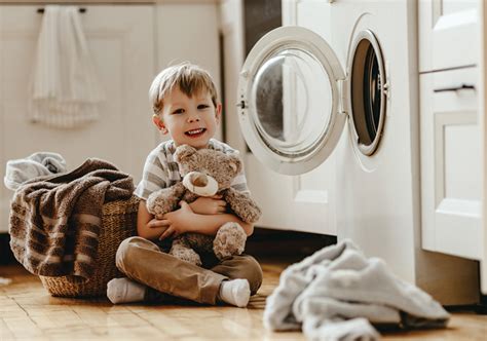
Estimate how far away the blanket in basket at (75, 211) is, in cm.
257.9
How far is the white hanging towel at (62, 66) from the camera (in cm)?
336.1
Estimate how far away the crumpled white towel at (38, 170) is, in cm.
275.2
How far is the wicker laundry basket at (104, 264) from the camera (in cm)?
263.0
